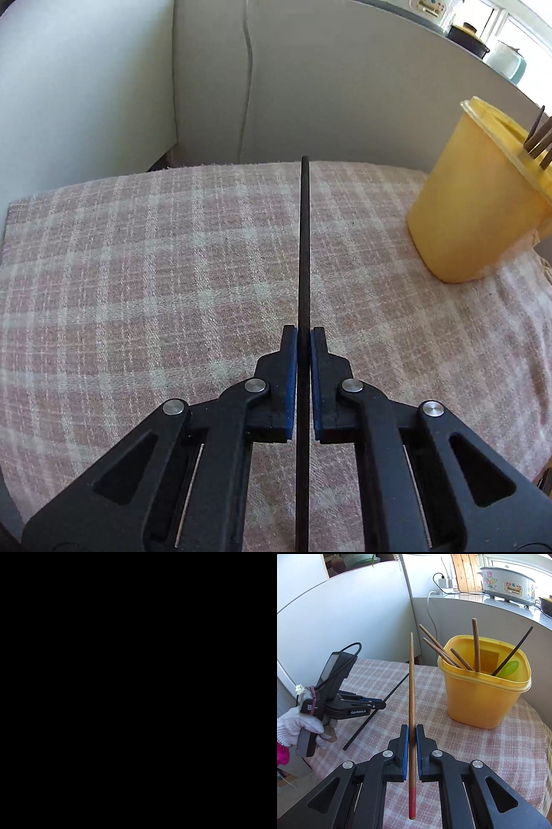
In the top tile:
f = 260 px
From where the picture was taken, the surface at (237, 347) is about 164 millimeters away.
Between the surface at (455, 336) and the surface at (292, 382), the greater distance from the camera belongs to the surface at (455, 336).
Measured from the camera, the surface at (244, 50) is 272 millimeters away.
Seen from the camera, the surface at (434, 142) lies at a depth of 296 millimeters.
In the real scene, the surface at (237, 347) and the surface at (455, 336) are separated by 178 millimeters, point to point.
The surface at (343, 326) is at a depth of 179 millimeters.
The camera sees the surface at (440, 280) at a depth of 208 millimeters.
